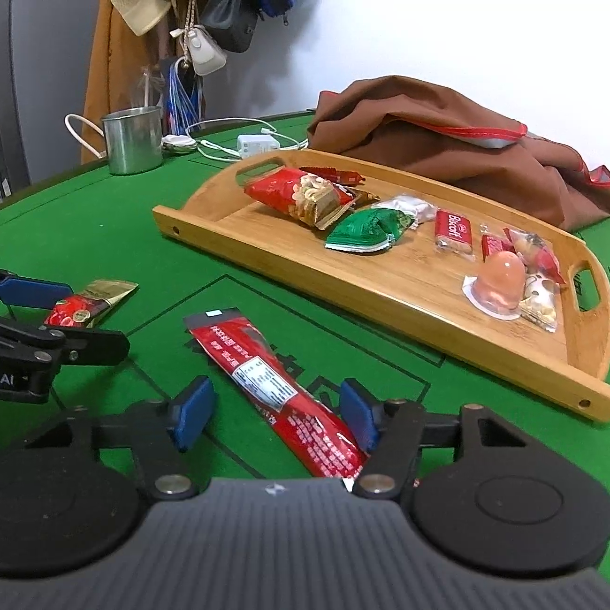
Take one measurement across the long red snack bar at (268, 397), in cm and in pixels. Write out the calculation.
Real size ≈ 2.3 cm
Edge pixels: (256, 409), (292, 377)
Size in pixels = √((292 − 256)² + (409 − 377)²) = 48 px
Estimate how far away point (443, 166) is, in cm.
35.6
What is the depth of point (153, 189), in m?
0.400
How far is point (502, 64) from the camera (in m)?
0.532
